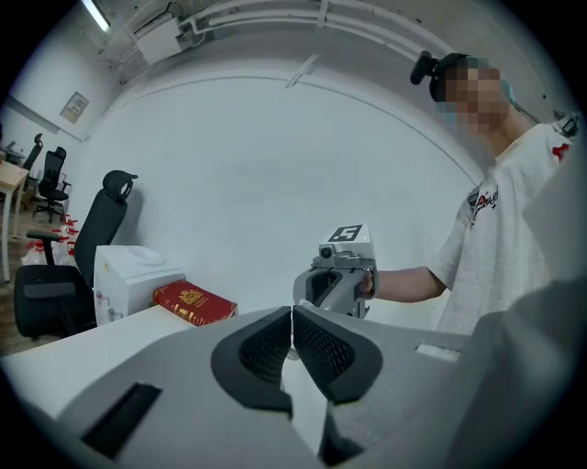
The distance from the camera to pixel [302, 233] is 56 centimeters.
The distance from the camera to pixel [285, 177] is 58 centimeters.
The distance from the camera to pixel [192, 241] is 55 centimeters.
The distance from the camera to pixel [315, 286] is 19 centimeters.
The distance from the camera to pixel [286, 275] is 55 centimeters.
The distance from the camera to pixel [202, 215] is 56 centimeters.
